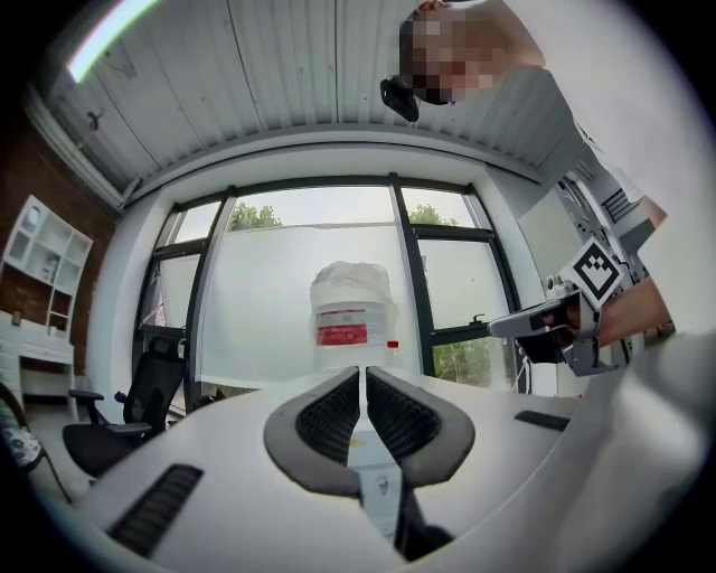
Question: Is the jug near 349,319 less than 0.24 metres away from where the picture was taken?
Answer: Nope.

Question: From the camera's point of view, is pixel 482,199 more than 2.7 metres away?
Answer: Nope.

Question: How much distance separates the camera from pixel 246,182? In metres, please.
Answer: Around 1.37 metres.

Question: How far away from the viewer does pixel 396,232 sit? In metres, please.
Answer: Around 1.34 metres.

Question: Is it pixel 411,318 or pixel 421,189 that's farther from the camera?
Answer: Pixel 421,189.

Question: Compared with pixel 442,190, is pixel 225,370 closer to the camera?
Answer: Yep.

